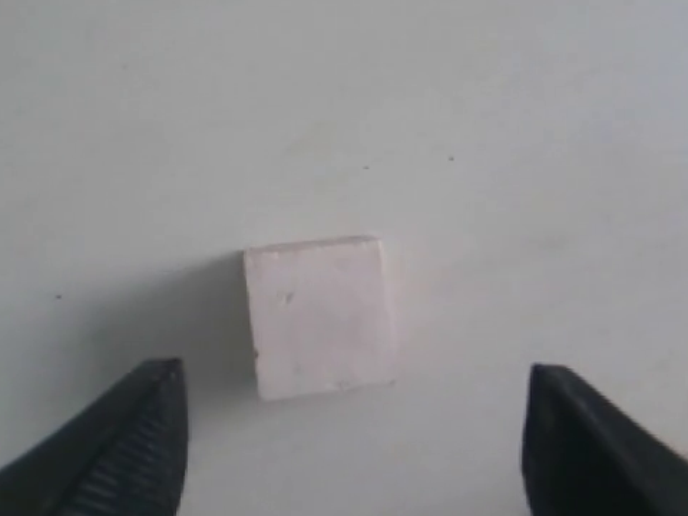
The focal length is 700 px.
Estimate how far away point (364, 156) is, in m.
0.23
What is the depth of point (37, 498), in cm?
7.5
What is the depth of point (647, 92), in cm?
24.6
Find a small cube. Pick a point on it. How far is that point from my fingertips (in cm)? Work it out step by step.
Where the fingertips would meet: at (366, 414), depth ≈ 12.0 cm
Small cube: at (323, 336), depth ≈ 19.3 cm
Ahead = object depth - fingertip depth = 19.3 - 12.0 = 7.3 cm
Right of the fingertips ≈ -1.1 cm
Down from the fingertips ≈ -0.2 cm
Distance = √(ahead² + right² + down²) = √(7.3² + (-1.1)² + (-0.2)²) = 7.4 cm
